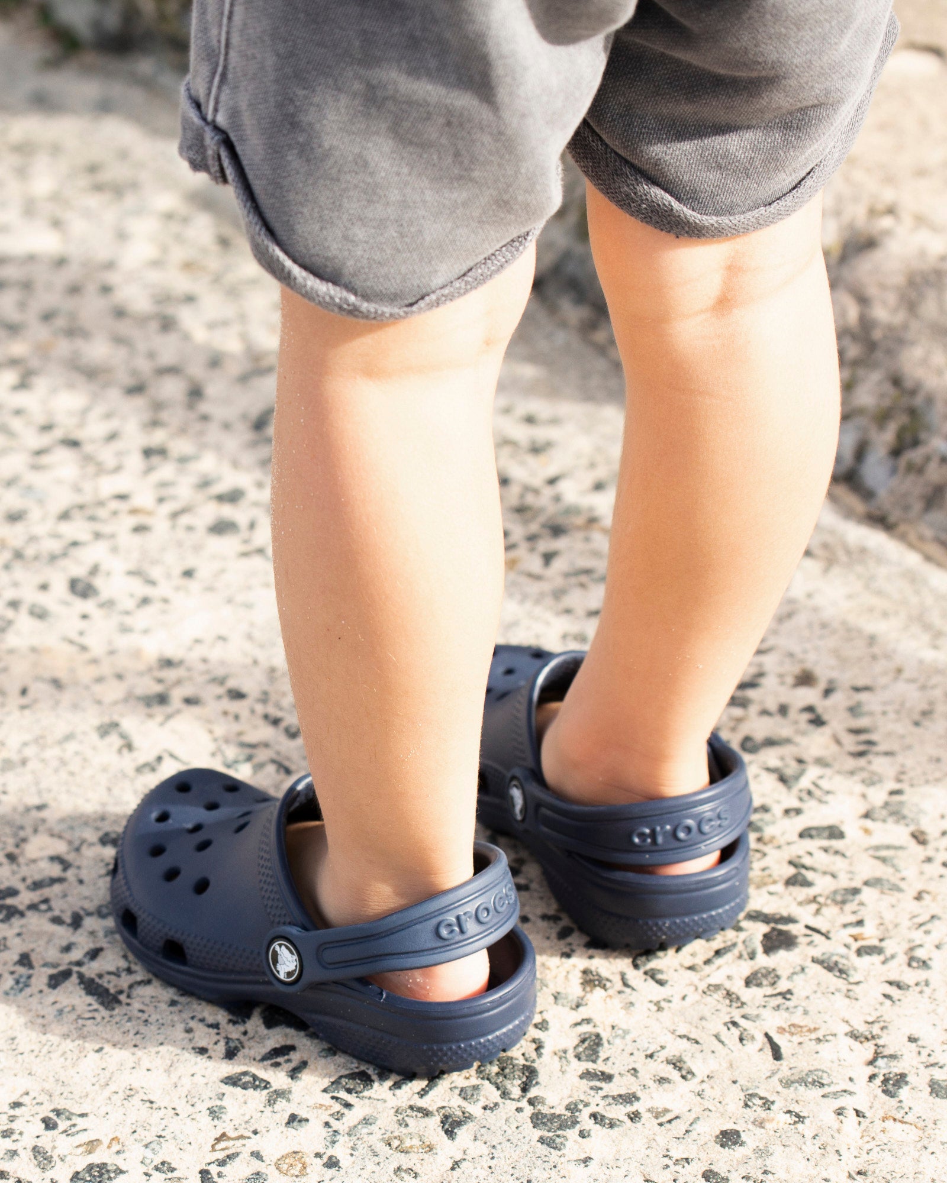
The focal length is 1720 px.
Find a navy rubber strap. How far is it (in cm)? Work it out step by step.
Pixel: (402, 932)
Edges: (267, 972), (516, 897)
Size in pixels = sqrt((516 - 267)^2 + (972 - 897)^2) = 260 px
Real size ≈ 8.1 cm
Depth = focal length * real size / size in pixels = 1720 * 8.1 / 260 = 53.6 cm
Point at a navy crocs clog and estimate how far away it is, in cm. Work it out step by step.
Pixel: (296, 964)
Edges: (118, 847), (530, 1021)
Size in pixels = sqrt((530 - 118)^2 + (1021 - 847)^2) = 447 px
Real size ≈ 14.8 cm
Depth = focal length * real size / size in pixels = 1720 * 14.8 / 447 = 56.9 cm
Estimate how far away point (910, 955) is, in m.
0.624
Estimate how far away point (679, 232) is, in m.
0.492
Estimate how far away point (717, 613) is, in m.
0.560
